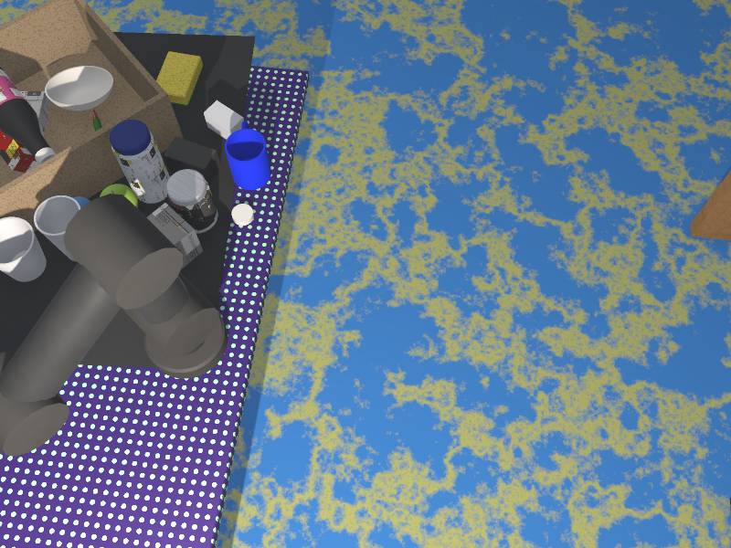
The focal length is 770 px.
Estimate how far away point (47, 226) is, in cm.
117.2
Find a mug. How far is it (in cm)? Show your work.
Pixel: (247, 150)
Edges: (240, 130), (257, 188)
Span in pixels = √((257 − 240)² + (188 − 130)²) = 60 px
Physical span ≈ 9.8 cm
Distance = focal length × physical span / span in pixels = 770 × 9.8 / 60 = 125.8 cm
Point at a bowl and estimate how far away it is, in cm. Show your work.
Pixel: (79, 88)
Edges: (45, 88), (111, 88)
Span in pixels = 111 − 45 = 66 px
Physical span ≈ 11.1 cm
Distance = focal length × physical span / span in pixels = 770 × 11.1 / 66 = 129.5 cm
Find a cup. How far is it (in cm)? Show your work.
Pixel: (15, 247)
Edges: (23, 219), (23, 281)
Span in pixels = 281 − 219 = 62 px
Physical span ≈ 9.7 cm
Distance = focal length × physical span / span in pixels = 770 × 9.7 / 62 = 120.5 cm
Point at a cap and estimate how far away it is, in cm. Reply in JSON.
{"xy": [242, 215], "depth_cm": 125.2}
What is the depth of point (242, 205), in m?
1.260
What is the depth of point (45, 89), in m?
1.322
